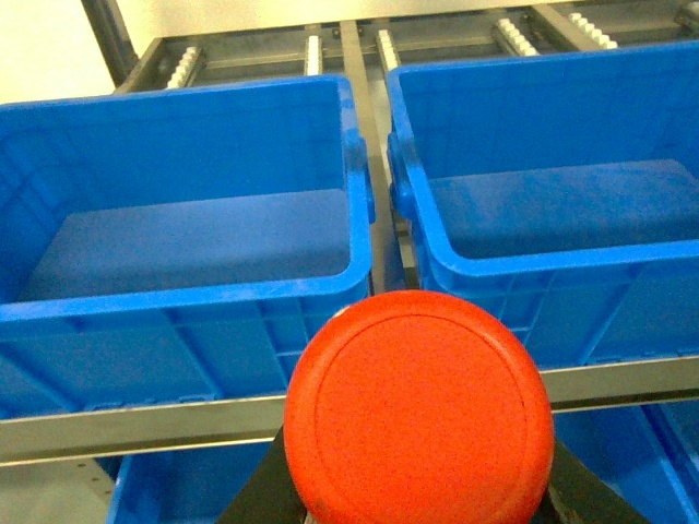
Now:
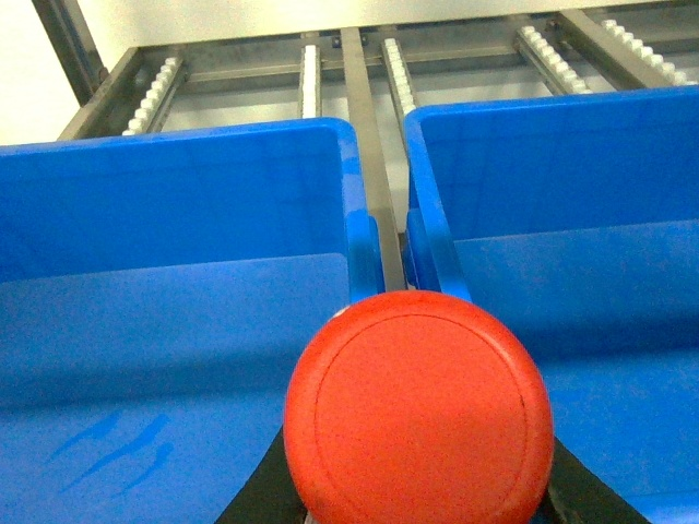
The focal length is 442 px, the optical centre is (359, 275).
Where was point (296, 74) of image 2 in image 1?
[301, 61]
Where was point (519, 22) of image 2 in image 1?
[496, 15]
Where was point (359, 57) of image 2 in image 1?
[356, 44]
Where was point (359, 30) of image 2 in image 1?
[356, 22]
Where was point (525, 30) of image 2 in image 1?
[502, 22]
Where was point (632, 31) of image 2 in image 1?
[594, 22]
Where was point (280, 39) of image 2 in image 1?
[286, 31]
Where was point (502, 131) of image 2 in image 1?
[461, 85]
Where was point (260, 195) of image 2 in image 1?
[278, 138]
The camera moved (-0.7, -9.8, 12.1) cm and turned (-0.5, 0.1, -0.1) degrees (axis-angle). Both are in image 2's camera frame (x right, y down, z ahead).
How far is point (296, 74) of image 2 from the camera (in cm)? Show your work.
In image 1: (301, 61)
Lens distortion: small
Corrected for the turn = (301, 61) rotated by (0.5, -0.1, 0.1) degrees = (300, 56)
Shift in y = 56 - 74 = -18 px
Pixels from centre = 56 - 275 = -219 px
Depth = (focal length × move down - pixels from centre × move ahead) / shift = (442 × (-9.8) - (-219) × 12.1) / (-18) = (-4331.6 - (-2649.9)) / (-18) = -1681.7 / (-18) = 93.4 cm
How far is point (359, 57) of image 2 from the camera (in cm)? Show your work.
In image 1: (356, 44)
Lens distortion: small
Corrected for the turn = (356, 44) rotated by (0.5, -0.1, 0.1) degrees = (356, 39)
Shift in y = 39 - 57 = -18 px
Pixels from centre = 39 - 275 = -236 px
Depth = (focal length × move down - pixels from centre × move ahead) / shift = (442 × (-9.8) - (-236) × 12.1) / (-18) = (-4331.6 - (-2855.6)) / (-18) = -1476 / (-18) = 82.0 cm
